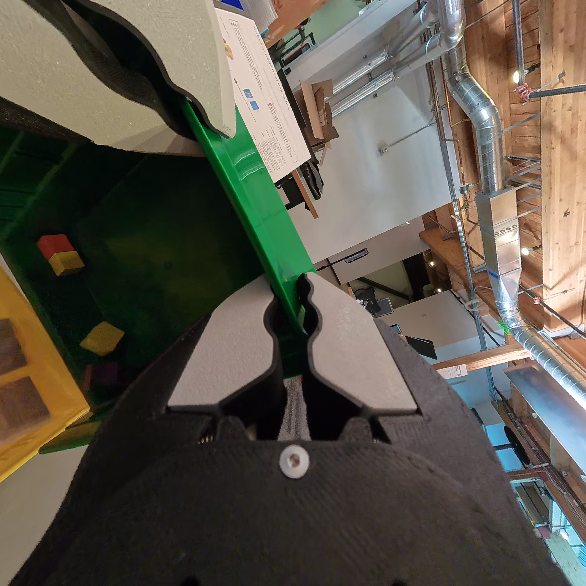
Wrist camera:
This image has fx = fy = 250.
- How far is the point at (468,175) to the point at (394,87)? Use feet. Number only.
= 5.9
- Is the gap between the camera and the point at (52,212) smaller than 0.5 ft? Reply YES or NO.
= NO
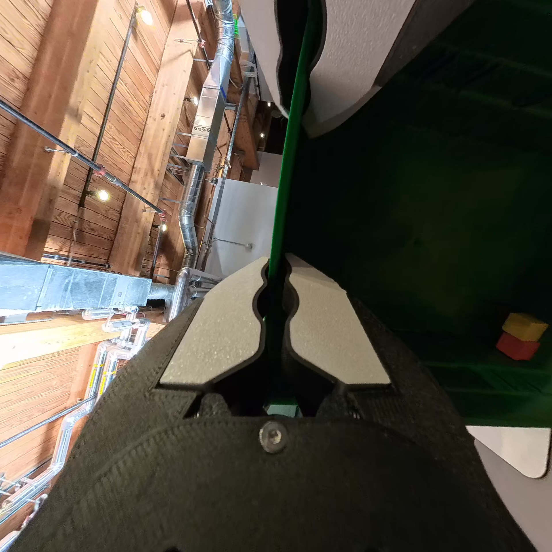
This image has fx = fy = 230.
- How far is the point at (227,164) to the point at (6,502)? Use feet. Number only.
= 17.3
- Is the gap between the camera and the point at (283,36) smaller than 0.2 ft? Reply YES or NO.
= NO
